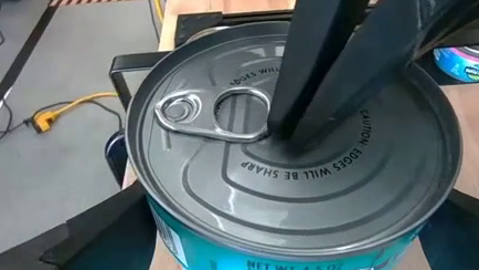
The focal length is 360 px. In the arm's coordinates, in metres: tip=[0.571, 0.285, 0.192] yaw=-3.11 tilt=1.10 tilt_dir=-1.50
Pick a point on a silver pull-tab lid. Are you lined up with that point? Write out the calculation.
Silver pull-tab lid: pixel (297, 151)
Spot straight below the gripper: (289, 193)
Gap right in the picture ≈ 0.003 m
Gap up in the picture ≈ -0.008 m, after correcting for the viewing angle (in raw pixels, the point is above the landing spot)
Picture right, in the arm's axes = (cos(yaw), sin(yaw)) = (cos(-3.11), sin(-3.11)) = (-1.000, -0.032)
Picture up, in the arm's axes = (-sin(yaw), cos(yaw)) = (0.032, -1.000)
Move = gap right × picture right + gap up × picture up = 0.003 × (-1.000, -0.032) + (-0.008) × (0.032, -1.000) = (-0.003, 0.008) m
Goal = tip + move = (0.571, 0.285) + (-0.003, 0.008) = (0.568, 0.293) m
Distance to move = √((-0.003)² + 0.008²) = 0.009 m
Lined up (within 0.02 m)? 0.009 < 0.02, so yes
